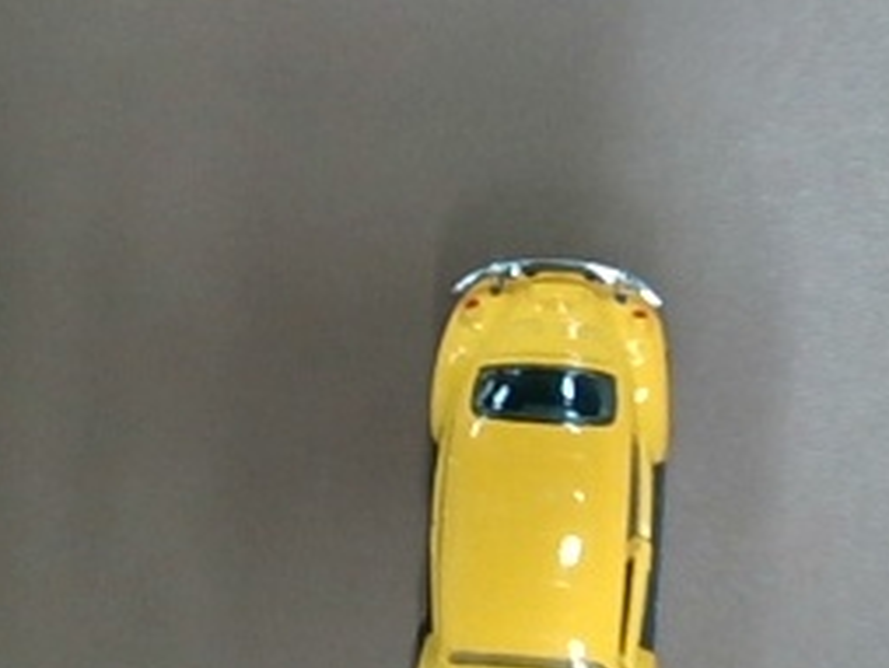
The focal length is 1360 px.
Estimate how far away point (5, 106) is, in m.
0.28
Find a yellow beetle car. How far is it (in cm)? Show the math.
Pixel: (551, 396)
Edges: (430, 533), (657, 546)
Apparent size = sqrt((657 - 430)**2 + (546 - 533)**2) = 227 px
True size ~ 4.3 cm
Distance from the camera = focal length * true size / apparent size = 1360 * 4.3 / 227 = 25.8 cm
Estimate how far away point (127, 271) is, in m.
0.28
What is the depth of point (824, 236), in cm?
27.2
